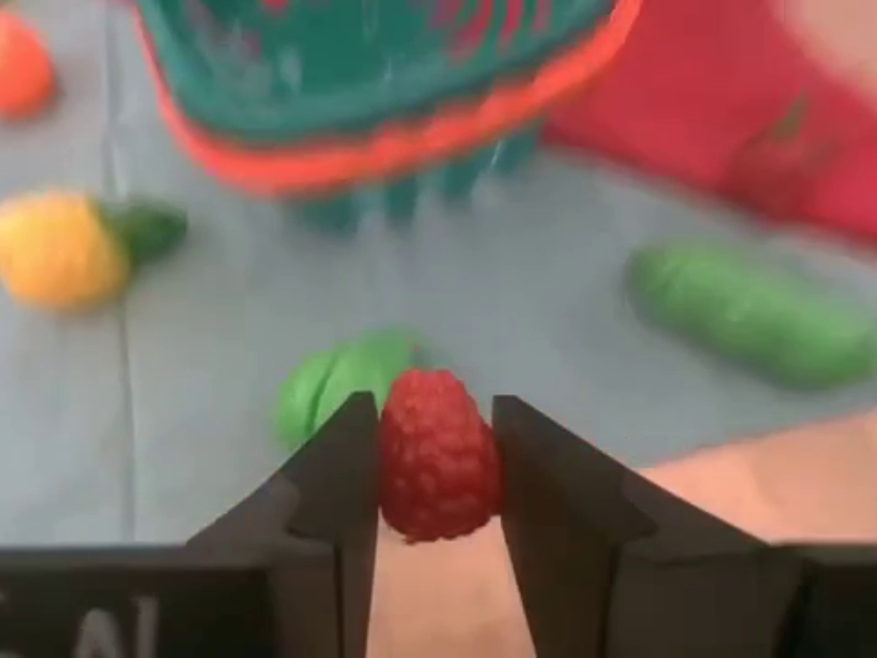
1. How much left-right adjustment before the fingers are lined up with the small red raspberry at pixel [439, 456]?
3 mm to the left
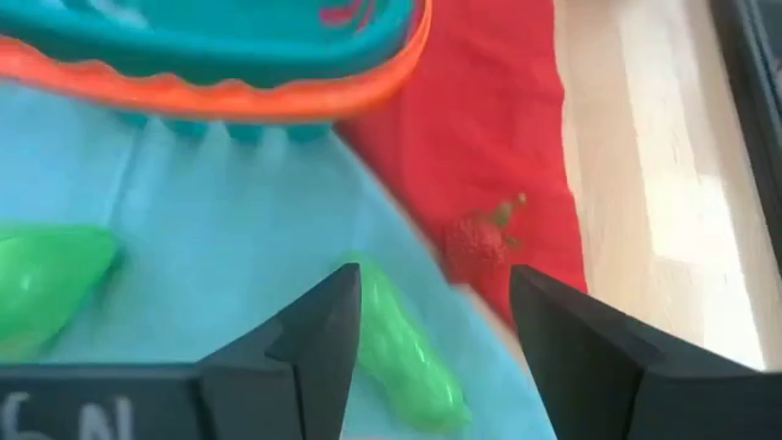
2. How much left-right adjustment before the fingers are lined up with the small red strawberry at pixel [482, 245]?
33 mm to the right
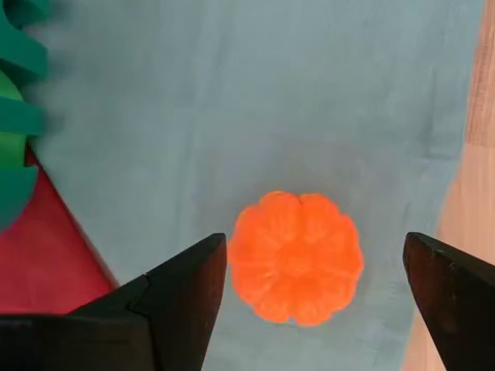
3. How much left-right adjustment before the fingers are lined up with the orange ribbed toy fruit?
3 mm to the left
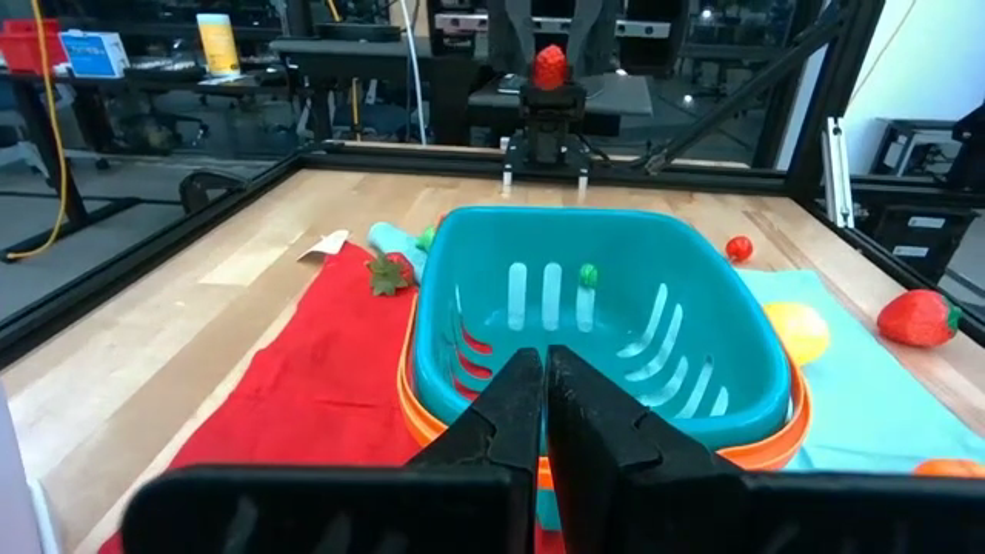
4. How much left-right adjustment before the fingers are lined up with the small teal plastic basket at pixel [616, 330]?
78 mm to the right
